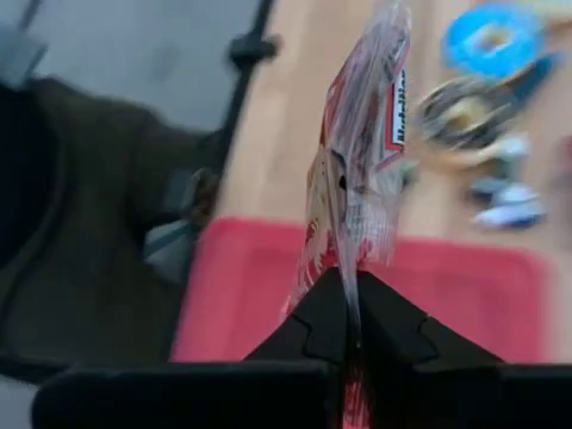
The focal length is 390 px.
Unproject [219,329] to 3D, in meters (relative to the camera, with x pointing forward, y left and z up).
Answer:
(0.349, 0.059, -0.103)

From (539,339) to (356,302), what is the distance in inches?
10.97

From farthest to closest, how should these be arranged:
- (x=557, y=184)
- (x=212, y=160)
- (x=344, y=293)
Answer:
(x=212, y=160), (x=557, y=184), (x=344, y=293)

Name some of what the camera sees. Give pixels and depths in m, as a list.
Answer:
- red popcorn packet (359, 155): 0.100 m

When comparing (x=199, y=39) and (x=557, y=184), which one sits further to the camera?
(x=199, y=39)

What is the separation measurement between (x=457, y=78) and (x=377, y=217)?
0.333m

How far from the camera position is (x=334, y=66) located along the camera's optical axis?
40.7 centimetres

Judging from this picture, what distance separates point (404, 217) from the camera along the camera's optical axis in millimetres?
343

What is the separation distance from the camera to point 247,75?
1.415ft

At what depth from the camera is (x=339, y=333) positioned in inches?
2.65

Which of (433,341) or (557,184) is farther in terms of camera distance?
(557,184)

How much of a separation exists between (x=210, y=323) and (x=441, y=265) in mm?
210

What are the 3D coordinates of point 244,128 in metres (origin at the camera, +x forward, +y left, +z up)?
(0.412, 0.043, 0.092)

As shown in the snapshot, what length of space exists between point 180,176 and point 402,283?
0.216 m

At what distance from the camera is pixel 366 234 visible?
99mm

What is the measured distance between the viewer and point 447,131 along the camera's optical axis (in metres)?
0.328

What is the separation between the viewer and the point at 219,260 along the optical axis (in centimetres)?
36.5

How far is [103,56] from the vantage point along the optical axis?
159.0 centimetres
